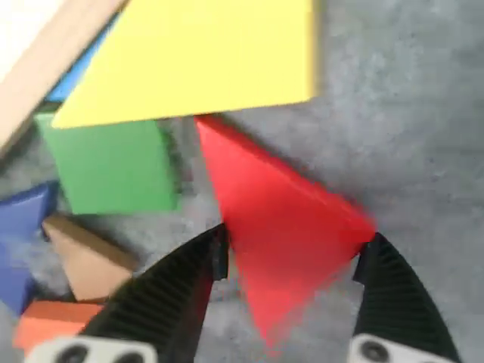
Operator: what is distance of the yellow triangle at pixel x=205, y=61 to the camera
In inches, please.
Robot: Approx. 3.5 in
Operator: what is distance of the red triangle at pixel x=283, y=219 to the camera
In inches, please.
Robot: Approx. 4.3 in
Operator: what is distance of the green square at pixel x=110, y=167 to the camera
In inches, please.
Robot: Approx. 4.2 in
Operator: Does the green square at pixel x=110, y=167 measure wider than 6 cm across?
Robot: No
